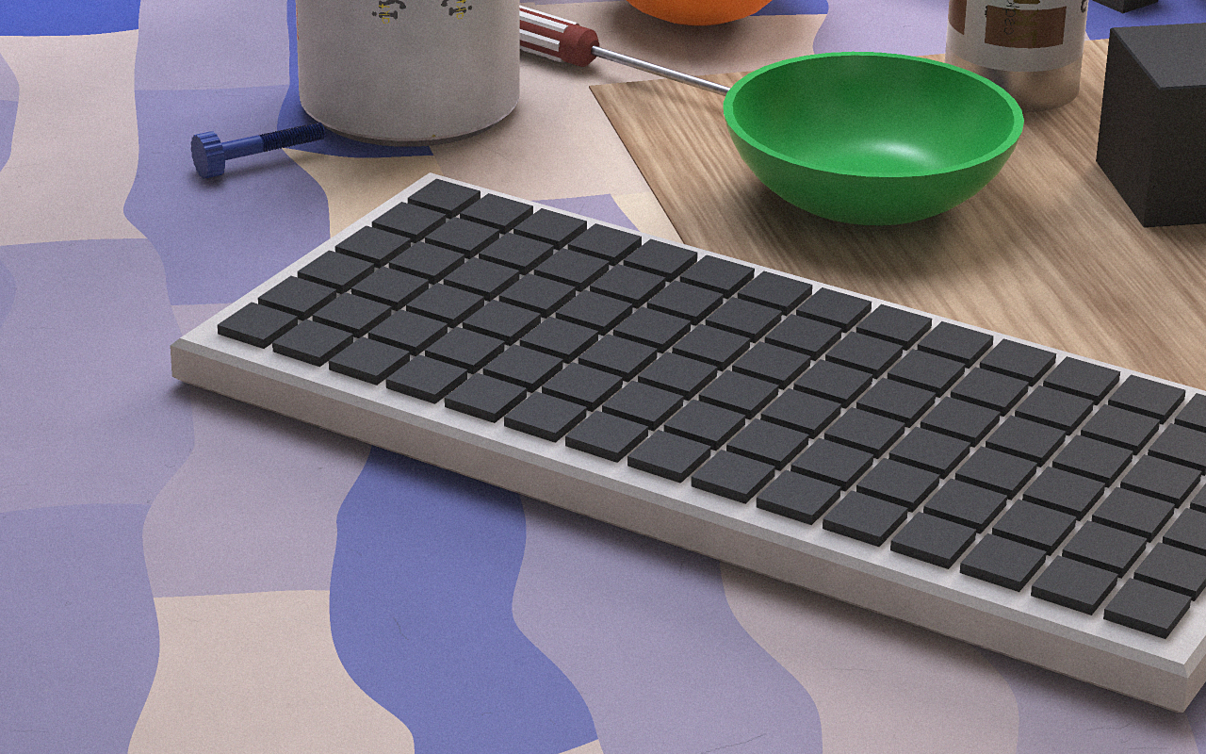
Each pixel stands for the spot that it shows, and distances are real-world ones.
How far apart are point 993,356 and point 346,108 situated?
256 mm

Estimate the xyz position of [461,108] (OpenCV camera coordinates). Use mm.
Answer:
(-46, -87, 973)

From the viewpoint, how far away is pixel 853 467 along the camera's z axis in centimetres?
77.3

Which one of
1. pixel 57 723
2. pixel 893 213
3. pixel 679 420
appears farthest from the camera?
pixel 893 213

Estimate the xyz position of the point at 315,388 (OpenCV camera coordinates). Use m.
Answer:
(-0.078, 0.003, 0.812)

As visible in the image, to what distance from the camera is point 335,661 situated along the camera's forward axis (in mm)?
724

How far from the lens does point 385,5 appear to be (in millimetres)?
949

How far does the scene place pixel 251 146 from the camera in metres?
0.957

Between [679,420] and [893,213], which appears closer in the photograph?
[679,420]

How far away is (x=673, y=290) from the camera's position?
33.69 inches

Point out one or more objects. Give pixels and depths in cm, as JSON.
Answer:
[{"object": "bowl", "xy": [871, 134], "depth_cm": 97.3}]

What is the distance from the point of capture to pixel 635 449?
78.5 centimetres

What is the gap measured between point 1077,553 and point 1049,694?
40 millimetres

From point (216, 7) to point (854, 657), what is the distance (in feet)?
1.479

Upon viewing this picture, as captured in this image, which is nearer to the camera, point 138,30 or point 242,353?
point 242,353

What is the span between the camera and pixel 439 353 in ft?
2.695

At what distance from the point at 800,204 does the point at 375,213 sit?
0.430ft

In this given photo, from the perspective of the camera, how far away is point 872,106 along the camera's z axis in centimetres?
97.5
